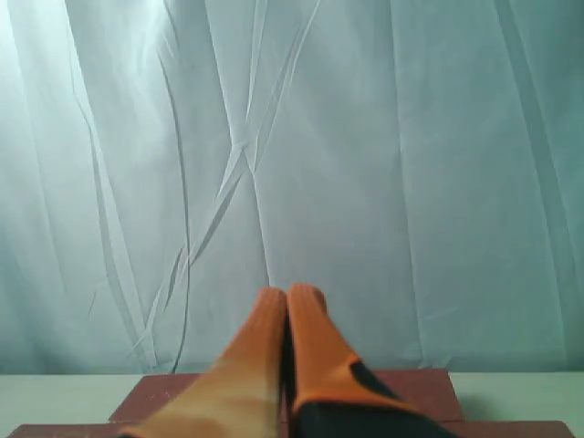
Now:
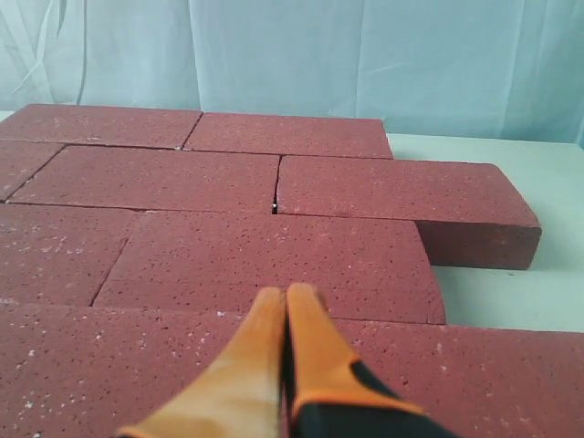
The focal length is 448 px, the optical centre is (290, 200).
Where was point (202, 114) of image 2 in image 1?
hidden
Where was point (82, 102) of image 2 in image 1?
[180, 361]
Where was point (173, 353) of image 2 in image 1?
out of view
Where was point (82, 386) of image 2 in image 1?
out of view
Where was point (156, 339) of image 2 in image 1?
out of view
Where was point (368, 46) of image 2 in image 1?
[421, 297]
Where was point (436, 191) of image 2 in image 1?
out of view
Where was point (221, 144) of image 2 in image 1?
hidden
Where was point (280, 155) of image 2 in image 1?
hidden
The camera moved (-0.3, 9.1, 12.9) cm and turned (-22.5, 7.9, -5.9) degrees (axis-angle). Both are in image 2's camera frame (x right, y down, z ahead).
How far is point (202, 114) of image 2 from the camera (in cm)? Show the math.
Same point in image 1: hidden, so can't triangulate
Depth: about 59.2 cm
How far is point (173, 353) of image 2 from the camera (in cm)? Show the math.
Same point in image 1: out of view, so can't triangulate
Depth: about 26.7 cm
